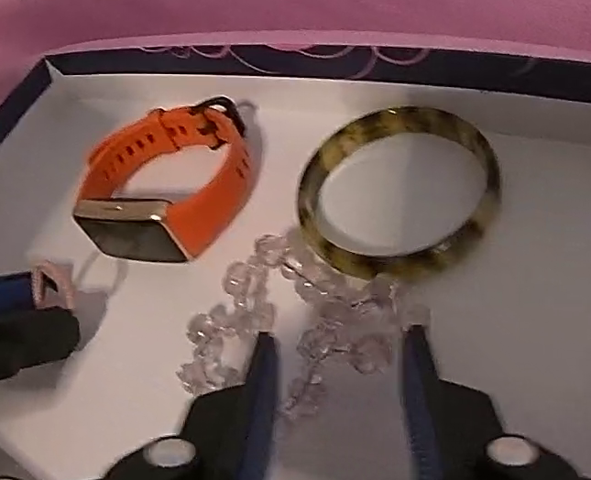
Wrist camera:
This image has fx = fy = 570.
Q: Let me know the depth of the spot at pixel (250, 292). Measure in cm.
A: The depth is 16.6 cm.
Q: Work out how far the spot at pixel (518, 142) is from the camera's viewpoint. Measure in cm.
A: It's roughly 16.0 cm from the lens.
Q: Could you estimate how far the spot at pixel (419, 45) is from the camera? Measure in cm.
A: The spot at pixel (419, 45) sits about 16.0 cm away.
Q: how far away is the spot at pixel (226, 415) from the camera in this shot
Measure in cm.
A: Estimated at 9.0 cm.
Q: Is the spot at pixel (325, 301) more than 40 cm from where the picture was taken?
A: no
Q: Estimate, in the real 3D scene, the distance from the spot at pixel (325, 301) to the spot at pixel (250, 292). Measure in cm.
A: That's roughly 2.5 cm.
